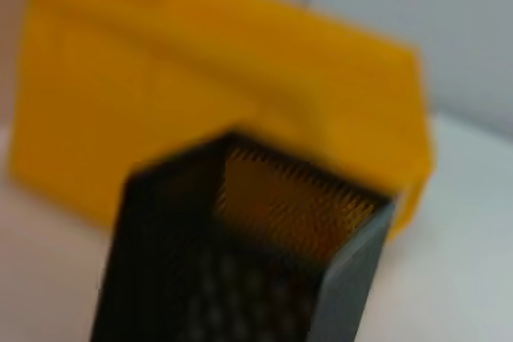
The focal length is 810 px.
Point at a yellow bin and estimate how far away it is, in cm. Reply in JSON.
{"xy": [147, 57], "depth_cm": 40.1}
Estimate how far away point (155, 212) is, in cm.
24.6
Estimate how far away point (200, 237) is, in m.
0.243
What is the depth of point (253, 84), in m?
0.378
